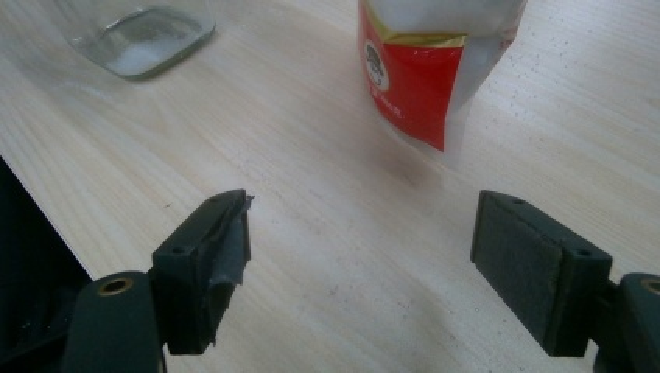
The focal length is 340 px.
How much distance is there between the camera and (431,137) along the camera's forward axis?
0.481 feet

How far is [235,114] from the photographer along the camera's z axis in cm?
18.0

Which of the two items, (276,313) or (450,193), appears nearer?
(276,313)

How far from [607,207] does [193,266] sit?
172mm

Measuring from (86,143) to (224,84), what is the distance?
0.251ft

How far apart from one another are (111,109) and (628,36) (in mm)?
317

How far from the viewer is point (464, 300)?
0.418 feet

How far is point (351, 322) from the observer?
0.405ft

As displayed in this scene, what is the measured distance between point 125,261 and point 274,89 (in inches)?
4.47

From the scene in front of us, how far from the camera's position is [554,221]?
75mm

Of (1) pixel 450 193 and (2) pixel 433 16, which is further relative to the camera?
(1) pixel 450 193

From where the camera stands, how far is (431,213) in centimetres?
14.8

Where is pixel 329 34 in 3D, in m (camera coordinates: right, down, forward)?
(0.000, -0.098, 0.218)

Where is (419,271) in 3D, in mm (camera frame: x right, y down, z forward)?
(36, 34, 134)

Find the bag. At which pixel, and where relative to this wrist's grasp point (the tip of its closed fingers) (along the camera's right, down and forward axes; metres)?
(421, 70), offset (0.024, -0.048, 0.009)

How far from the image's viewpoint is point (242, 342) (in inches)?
4.72

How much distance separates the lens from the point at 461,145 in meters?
0.168
